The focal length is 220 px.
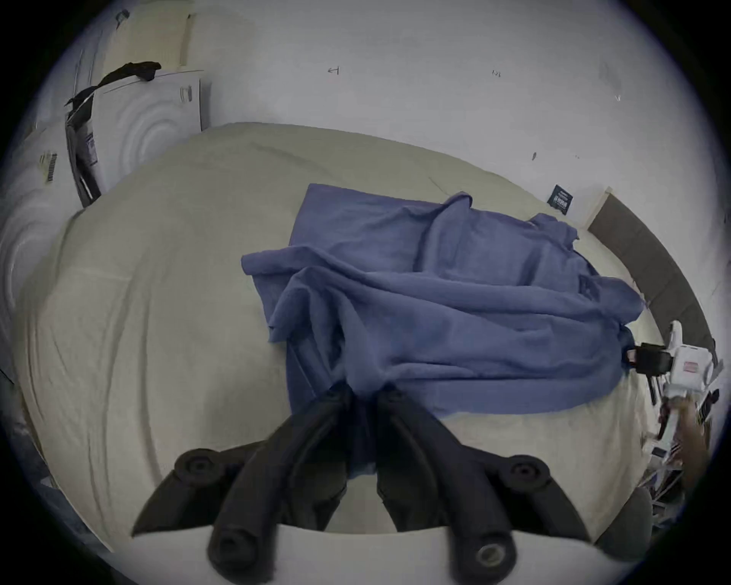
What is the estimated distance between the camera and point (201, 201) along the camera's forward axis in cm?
20.8

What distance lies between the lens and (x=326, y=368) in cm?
12.1

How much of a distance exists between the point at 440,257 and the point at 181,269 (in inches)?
9.57

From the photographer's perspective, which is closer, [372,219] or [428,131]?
[372,219]

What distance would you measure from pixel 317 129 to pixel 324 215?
0.644m

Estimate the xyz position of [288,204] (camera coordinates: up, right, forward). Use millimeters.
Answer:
(103, -89, 226)

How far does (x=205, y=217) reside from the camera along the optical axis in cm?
18.9

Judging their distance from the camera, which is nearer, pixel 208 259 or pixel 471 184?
pixel 208 259

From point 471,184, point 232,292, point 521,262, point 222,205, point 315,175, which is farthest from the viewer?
point 471,184

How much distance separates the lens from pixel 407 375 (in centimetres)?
12.9

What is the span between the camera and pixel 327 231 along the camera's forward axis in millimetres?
201

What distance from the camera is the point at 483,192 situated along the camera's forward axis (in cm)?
43.4

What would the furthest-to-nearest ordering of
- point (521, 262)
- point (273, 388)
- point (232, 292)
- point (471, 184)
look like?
1. point (471, 184)
2. point (521, 262)
3. point (232, 292)
4. point (273, 388)

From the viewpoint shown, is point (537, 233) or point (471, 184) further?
point (471, 184)

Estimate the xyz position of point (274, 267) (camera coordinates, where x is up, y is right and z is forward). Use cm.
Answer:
(1.9, -6.6, 14.6)

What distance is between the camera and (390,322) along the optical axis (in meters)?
0.147

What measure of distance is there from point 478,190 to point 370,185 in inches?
12.26

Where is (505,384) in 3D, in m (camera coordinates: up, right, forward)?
(-0.070, 0.106, 0.133)

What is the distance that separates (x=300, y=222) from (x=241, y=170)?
206 mm

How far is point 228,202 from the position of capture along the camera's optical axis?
0.212 m

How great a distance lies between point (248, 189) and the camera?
23.7cm

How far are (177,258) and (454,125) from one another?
1.017m
